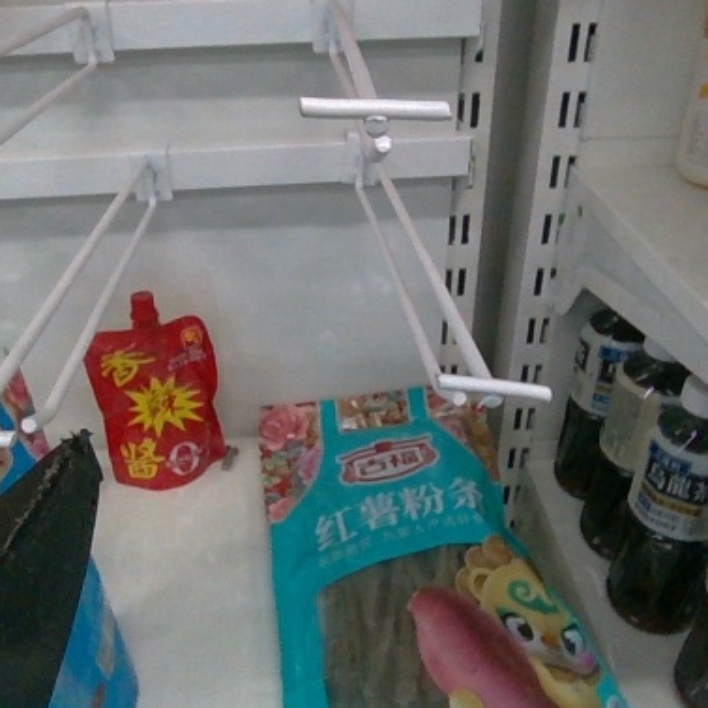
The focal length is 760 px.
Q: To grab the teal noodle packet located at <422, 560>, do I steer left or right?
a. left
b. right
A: b. right
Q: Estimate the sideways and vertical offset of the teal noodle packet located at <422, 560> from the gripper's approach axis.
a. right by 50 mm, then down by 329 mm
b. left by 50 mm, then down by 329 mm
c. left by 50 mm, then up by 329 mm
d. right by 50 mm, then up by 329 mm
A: a. right by 50 mm, then down by 329 mm
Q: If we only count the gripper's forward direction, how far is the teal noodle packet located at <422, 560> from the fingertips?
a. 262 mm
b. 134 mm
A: a. 262 mm
